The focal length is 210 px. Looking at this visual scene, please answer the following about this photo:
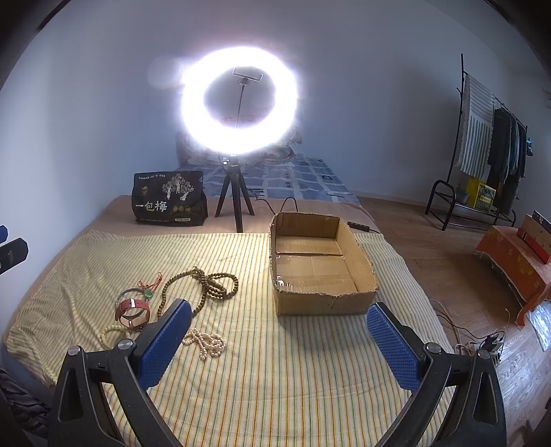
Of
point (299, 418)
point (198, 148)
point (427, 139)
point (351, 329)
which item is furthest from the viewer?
point (427, 139)

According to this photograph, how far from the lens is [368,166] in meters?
1.753

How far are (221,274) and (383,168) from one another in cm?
190.0

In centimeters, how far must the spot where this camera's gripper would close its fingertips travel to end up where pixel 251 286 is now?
26.3

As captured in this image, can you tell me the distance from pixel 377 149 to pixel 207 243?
1.792 metres

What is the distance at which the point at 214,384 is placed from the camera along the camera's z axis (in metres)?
0.220

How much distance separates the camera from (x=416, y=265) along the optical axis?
3.331ft

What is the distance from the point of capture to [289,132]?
3.841ft

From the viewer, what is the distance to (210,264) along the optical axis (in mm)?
431

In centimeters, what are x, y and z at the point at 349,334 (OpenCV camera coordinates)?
(11.5, 15.4, 30.1)

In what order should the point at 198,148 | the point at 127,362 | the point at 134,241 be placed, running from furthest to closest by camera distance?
the point at 198,148
the point at 134,241
the point at 127,362

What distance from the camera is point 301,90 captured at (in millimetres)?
1427

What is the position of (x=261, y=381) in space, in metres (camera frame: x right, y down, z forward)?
(-0.021, 0.188, 0.233)

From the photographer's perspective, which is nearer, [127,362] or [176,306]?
[127,362]

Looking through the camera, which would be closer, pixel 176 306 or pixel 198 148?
pixel 176 306

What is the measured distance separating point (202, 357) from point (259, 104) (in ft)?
1.730

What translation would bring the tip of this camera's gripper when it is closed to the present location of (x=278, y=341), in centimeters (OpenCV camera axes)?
(0.0, 11.7, 16.2)

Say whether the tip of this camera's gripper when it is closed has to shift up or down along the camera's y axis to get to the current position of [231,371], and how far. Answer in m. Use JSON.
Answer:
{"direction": "down", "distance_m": 0.143}

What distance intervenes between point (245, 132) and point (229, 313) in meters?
0.407

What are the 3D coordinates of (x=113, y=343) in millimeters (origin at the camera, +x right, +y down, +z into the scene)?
(-267, 171, 236)

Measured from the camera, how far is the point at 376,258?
0.475 metres

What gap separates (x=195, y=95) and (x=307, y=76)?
147.1cm

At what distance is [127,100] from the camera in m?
0.581

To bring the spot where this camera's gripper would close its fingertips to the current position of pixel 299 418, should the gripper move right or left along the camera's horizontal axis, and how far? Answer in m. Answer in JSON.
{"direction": "right", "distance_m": 0.026}

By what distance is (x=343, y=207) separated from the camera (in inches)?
29.54

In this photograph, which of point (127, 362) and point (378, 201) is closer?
point (127, 362)

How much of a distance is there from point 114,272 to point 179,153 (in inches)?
42.82
